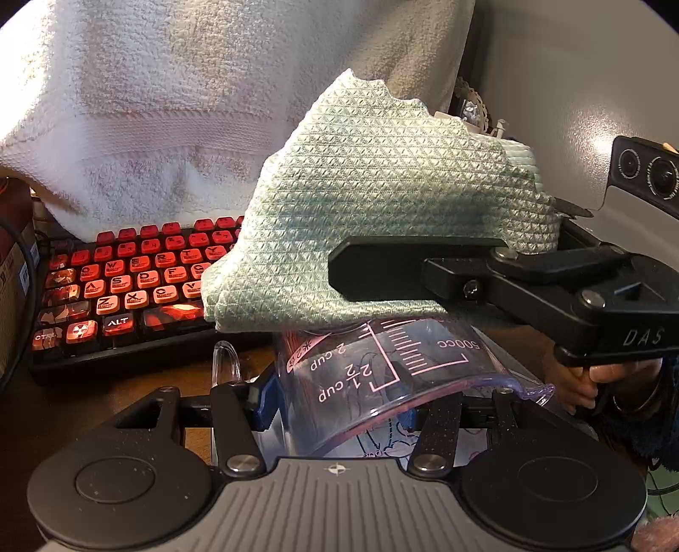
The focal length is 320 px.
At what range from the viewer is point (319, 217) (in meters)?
0.092

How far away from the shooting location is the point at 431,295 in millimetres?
91

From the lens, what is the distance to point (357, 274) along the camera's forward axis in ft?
0.294

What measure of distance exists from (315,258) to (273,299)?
18 mm

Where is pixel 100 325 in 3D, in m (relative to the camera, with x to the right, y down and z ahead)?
(-0.127, 0.017, 0.132)

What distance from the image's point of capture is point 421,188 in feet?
0.289

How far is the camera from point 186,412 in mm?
84

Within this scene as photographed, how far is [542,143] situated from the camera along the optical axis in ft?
1.259

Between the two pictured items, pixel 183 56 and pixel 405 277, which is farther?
pixel 183 56

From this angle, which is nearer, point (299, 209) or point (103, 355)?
point (299, 209)

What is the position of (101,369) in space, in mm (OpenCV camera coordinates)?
(-125, 40, 128)

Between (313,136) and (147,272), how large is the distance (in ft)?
0.478

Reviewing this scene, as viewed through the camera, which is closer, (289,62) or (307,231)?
(307,231)

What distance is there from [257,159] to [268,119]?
0.042m

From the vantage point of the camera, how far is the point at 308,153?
88mm

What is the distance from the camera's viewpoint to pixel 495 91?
1.371ft

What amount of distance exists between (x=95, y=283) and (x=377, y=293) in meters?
0.171

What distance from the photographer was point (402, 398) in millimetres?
76

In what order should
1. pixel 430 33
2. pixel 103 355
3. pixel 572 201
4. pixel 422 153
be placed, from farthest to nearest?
pixel 572 201, pixel 430 33, pixel 103 355, pixel 422 153

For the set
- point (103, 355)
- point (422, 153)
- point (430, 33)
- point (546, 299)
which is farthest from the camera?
point (430, 33)

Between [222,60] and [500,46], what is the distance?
19.60 inches

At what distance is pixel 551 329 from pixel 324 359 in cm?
6.7

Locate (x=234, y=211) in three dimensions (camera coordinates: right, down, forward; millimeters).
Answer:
(-95, -75, 269)
